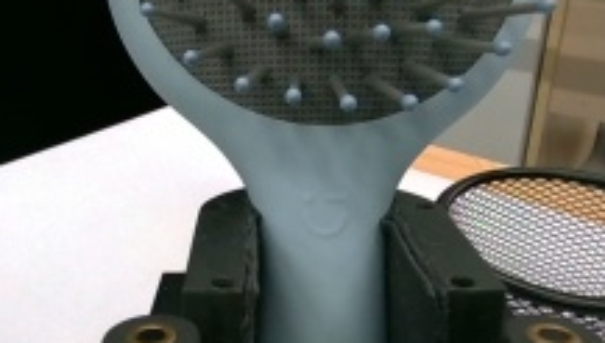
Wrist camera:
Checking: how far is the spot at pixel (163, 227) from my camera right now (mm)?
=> 400
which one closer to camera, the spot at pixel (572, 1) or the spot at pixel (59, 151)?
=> spot at pixel (59, 151)
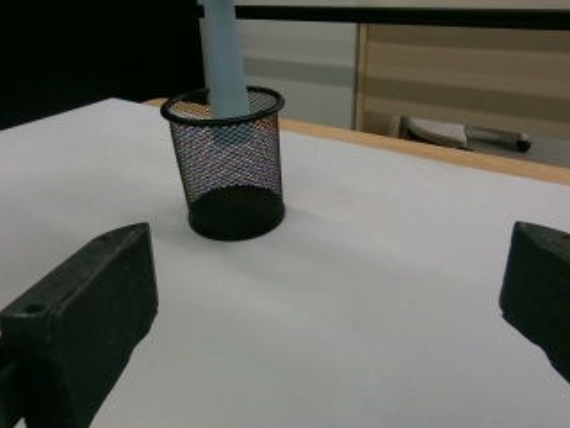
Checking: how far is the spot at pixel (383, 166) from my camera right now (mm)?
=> 412
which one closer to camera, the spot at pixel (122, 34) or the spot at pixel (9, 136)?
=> spot at pixel (9, 136)
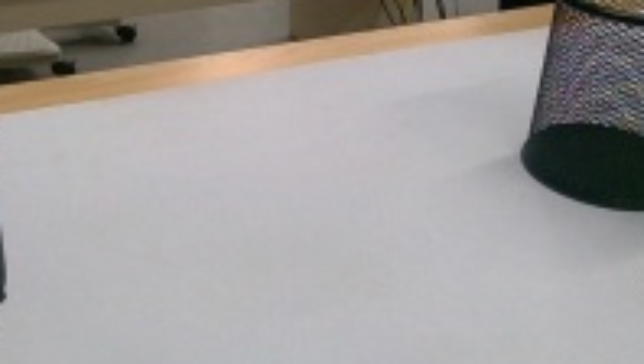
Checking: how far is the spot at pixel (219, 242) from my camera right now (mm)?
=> 316
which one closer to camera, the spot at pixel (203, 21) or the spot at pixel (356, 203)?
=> spot at pixel (356, 203)
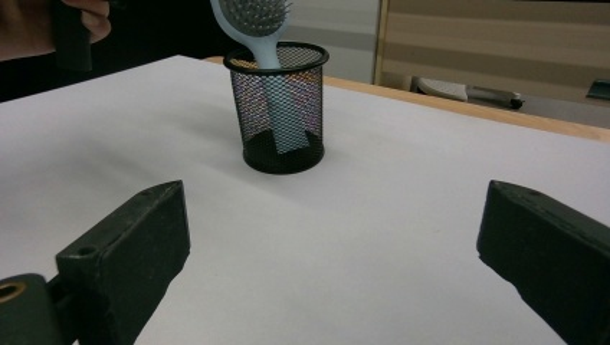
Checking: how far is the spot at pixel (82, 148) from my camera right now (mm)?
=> 339
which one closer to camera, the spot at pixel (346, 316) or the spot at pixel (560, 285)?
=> spot at pixel (560, 285)
